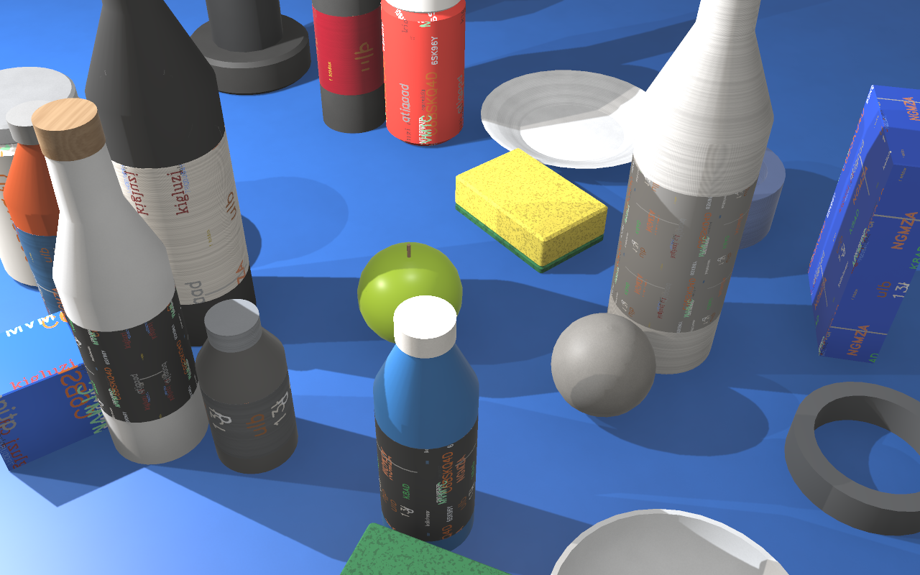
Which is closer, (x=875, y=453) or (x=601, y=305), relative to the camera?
(x=875, y=453)

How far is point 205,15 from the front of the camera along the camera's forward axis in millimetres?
1037

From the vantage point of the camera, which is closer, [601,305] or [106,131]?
[106,131]

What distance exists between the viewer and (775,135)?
86.7 cm

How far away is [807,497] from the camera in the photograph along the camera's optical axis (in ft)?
1.845

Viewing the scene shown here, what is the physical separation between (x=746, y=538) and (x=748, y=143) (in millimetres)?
216

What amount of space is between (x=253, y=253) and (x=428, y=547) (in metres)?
0.320

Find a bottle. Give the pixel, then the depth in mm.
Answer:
(246, 389), 521 mm

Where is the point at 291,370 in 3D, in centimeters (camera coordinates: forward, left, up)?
(63.5, 11.5, -5.7)

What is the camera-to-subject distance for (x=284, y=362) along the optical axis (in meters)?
0.541

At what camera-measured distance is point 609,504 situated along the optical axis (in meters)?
0.557

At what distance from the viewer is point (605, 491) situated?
564mm

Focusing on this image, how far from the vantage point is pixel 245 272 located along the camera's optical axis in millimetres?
647

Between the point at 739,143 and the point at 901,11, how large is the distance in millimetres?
701

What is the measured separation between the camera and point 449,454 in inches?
18.57

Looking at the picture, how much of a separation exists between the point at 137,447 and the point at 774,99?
67.9cm

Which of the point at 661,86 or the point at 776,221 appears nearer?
the point at 661,86

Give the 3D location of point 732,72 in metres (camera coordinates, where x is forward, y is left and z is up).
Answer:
(0.502, -0.148, 0.116)
